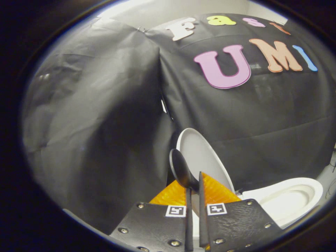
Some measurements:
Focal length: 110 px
**Question:** Can you measure the spot at (201,113) to the spot at (178,54)? (in mm) Leave out the unit.
**Answer:** 512

**Question:** How far is the spot at (191,77) located from the spot at (198,113)? (in mm) Leave out the unit.
**Answer:** 268

**Question:** Depth to the spot at (191,77), please. (in mm) Leave out the unit.
**Answer:** 653

